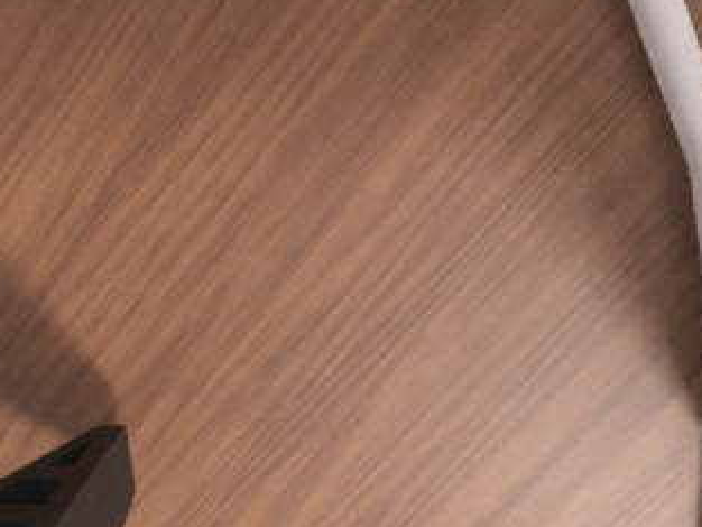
Prompt: From the camera, how far is the surface at column 440, row 472? A rough figure will do.
Response: about 14 cm

Prompt: Tell me which of the surface at column 229, row 474 and the surface at column 57, row 61 is more distant from the lens.
Response: the surface at column 229, row 474

Prompt: What is the distance between the camera and the surface at column 353, row 198? A rough figure will do.
Response: about 12 cm

Prompt: Estimate how far from the lens the surface at column 362, row 279 is. A rough figure will do.
Response: about 13 cm

Prompt: What's the distance to the surface at column 368, row 348 from the camera position? A rough figure will do.
Response: about 13 cm

Prompt: What's the distance to the surface at column 265, row 391 from the camera position? A rough figure will do.
Response: about 13 cm

